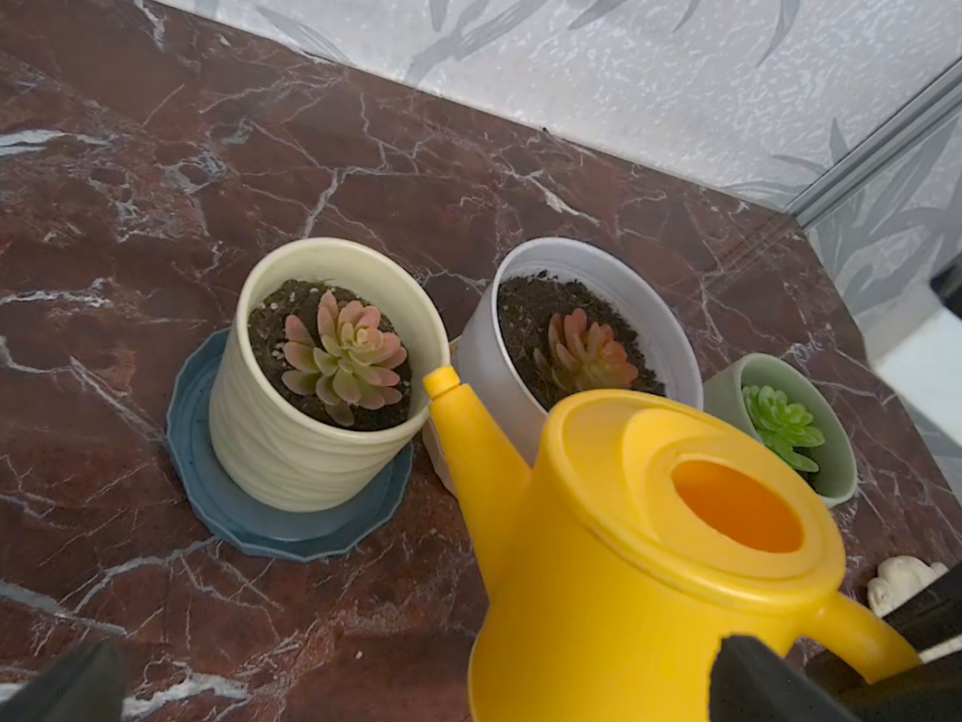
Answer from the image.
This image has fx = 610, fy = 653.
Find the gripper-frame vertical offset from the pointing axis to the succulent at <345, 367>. 2.3 inches down
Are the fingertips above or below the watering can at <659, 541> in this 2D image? below
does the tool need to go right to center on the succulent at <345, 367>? no
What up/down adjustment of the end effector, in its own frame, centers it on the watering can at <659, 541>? 1.5 inches down
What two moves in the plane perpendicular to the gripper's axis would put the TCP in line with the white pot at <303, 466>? 1.9 inches left; 3.5 inches down
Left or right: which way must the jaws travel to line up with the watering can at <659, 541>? right
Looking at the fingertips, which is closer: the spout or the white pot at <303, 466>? spout
